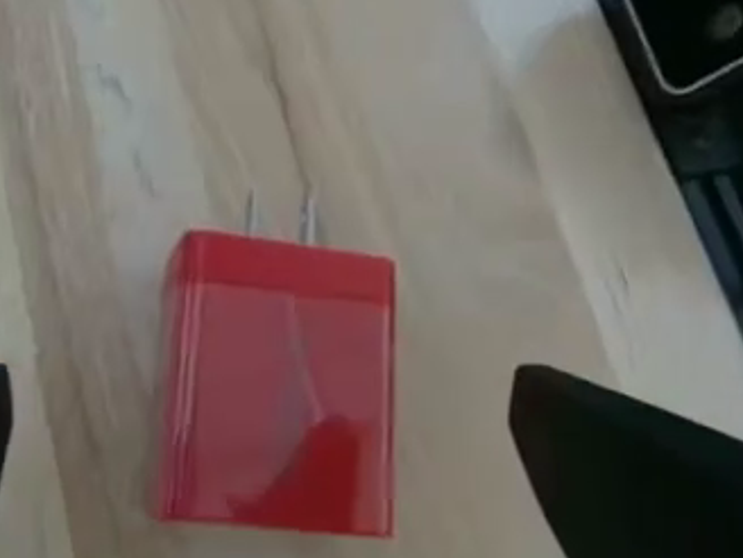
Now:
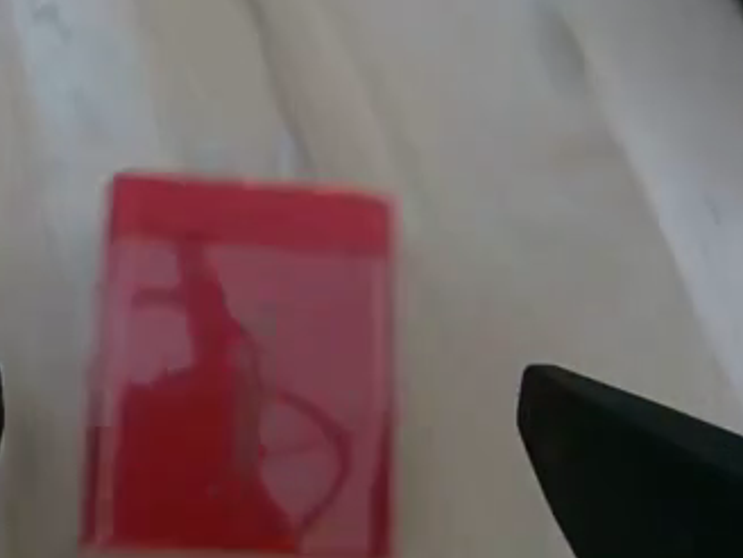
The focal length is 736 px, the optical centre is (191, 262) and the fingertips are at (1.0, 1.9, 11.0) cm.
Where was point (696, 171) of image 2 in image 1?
[611, 246]
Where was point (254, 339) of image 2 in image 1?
[296, 364]
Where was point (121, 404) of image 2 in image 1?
[193, 410]
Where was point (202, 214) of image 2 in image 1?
[255, 264]
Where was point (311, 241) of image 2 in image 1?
[339, 289]
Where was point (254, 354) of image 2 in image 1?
[296, 374]
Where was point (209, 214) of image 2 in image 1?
[261, 264]
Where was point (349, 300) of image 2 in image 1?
[365, 337]
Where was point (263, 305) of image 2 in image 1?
[302, 339]
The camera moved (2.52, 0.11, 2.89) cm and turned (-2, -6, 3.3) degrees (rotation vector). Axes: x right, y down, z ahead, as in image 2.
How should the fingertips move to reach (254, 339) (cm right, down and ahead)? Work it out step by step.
Same point in image 1: (296, 364)
Lens distortion: small
With the camera's turn undone = (296, 364) rotated by (2, 6, -3.3) degrees = (381, 331)
Disparity in x = 381 - 254 = 127 px
Pixels from centre = 381 - 191 = 190 px
Depth = (focal length · move right - pixels from centre · move ahead) / disparity = (736 · 2.52 - 190 · 2.89) / 127 = (1854.72 - 549.1) / 127 = 1305.62 / 127 = 10.3 cm
Right of the camera = (x - centre x) · depth / focal length = (254 - 191) · 10.3 / 736 = 0.9 cm
Down from the camera = (y - centre y) · depth / focal length = (339 - 262) · 10.3 / 736 = 1.1 cm
Offset = (right, down, depth) - fingertips = (0.9, 1.1, 10.3) - (1.0, 1.9, 11.0) = (-0.1, -0.8, -0.7) cm
Would the fingertips close on that exact spot? maybe
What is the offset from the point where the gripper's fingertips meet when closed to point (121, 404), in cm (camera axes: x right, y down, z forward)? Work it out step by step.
Same point in image 1: (193, 410)
Lens distortion: small
With the camera's turn undone = (193, 410) rotated by (2, 6, -3.3) degrees = (278, 382)
Disparity in x = 278 - 121 = 157 px
Pixels from centre = 278 - 191 = 87 px
Depth = (focal length · move right - pixels from centre · move ahead) / disparity = (736 · 2.52 - 87 · 2.89) / 157 = (1854.72 - 251.43) / 157 = 1603.29 / 157 = 10.2 cm
Right of the camera = (x - centre x) · depth / focal length = (121 - 191) · 10.2 / 736 = -1.0 cm
Down from the camera = (y - centre y) · depth / focal length = (404 - 262) · 10.2 / 736 = 2.0 cm
Offset = (right, down, depth) - fingertips = (-1.0, 2.0, 10.2) - (1.0, 1.9, 11.0) = (-2.0, 0.1, -0.8) cm
Would the fingertips close on that exact spot? yes
